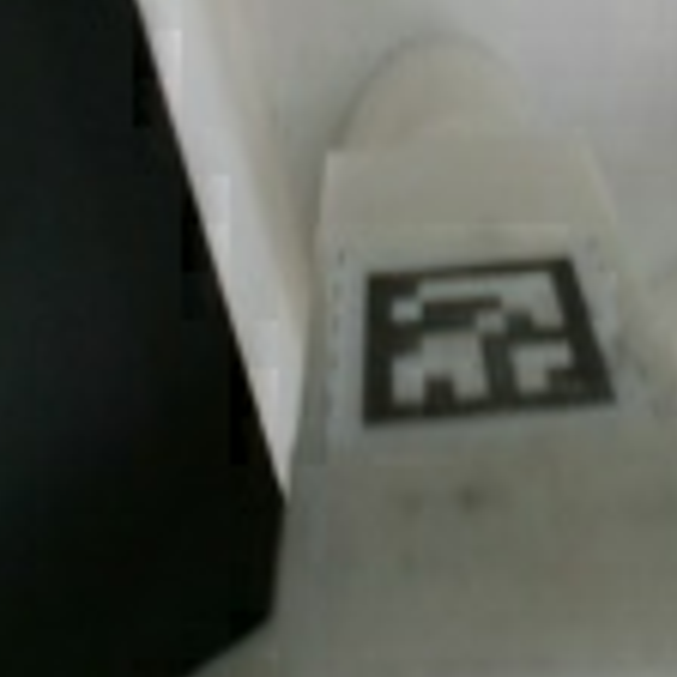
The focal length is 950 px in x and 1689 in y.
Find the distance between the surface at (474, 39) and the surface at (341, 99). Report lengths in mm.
roughly 20 millimeters
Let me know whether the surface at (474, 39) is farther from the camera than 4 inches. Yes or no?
yes
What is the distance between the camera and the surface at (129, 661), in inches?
roughly 6.3 inches
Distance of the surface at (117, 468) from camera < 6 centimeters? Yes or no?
no
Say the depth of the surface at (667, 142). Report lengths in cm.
roughly 14.1 centimeters
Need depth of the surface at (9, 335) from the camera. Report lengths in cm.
roughly 14.7 centimeters
